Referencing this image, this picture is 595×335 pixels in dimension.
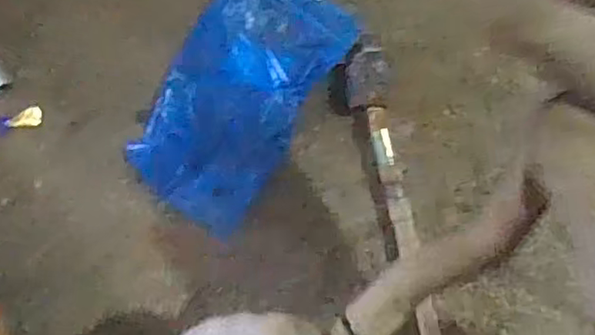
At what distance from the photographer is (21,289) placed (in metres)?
0.452

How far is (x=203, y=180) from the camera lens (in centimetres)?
46.3

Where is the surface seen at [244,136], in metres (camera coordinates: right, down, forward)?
(-0.041, -0.024, 0.464)

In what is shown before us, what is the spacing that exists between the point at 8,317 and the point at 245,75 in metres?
0.254

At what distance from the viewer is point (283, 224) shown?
18.43 inches

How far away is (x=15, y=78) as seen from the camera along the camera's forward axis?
0.453 meters

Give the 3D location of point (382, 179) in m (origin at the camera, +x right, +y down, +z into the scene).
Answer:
(0.062, 0.008, 0.461)

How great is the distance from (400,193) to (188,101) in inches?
6.76

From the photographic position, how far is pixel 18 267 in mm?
452

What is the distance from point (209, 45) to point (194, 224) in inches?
5.36

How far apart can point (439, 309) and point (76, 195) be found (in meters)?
0.287

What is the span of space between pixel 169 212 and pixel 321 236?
117mm

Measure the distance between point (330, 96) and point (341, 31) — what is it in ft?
0.161

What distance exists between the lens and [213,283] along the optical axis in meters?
0.463

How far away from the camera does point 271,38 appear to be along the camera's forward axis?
46.2cm

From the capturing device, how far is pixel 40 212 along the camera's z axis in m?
0.460

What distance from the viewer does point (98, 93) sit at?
18.26 inches

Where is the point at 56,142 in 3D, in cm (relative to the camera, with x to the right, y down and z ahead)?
(-18.8, -1.9, 46.3)
